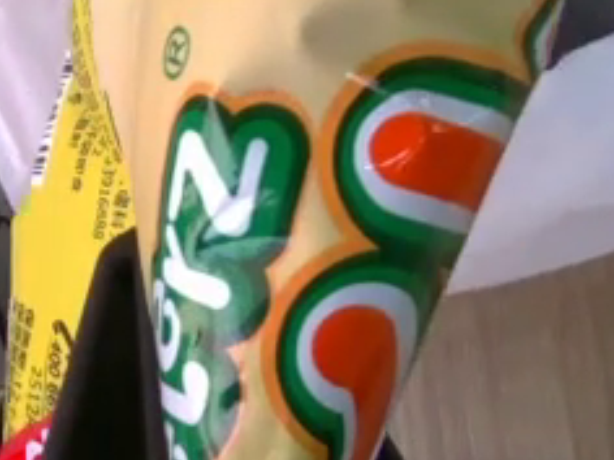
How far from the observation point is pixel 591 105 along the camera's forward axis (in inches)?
10.56

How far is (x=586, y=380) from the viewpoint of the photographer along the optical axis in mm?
337

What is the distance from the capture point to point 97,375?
85 mm

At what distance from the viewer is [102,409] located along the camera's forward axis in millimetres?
82

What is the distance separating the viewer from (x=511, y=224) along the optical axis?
29.2 centimetres

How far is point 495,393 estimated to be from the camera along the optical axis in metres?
0.330
